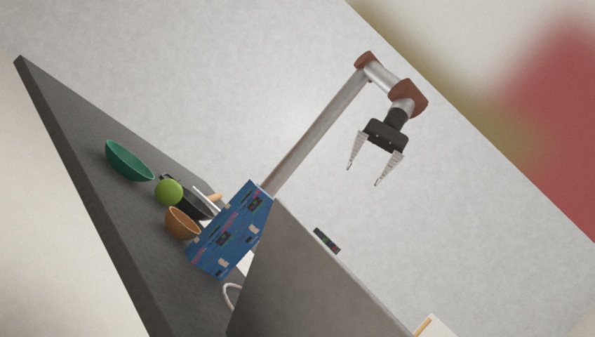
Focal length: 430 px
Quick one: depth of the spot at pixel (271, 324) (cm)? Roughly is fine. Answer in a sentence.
It's roughly 52 cm from the lens.
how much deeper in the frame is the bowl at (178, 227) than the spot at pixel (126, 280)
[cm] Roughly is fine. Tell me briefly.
About 22 cm.
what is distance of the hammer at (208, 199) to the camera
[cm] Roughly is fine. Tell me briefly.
Estimated at 128 cm.
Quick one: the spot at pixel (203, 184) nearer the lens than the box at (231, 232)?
no
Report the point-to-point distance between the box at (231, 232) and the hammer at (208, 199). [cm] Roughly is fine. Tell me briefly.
Estimated: 51 cm.
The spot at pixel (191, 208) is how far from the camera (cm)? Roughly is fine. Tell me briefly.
Depth: 101 cm.
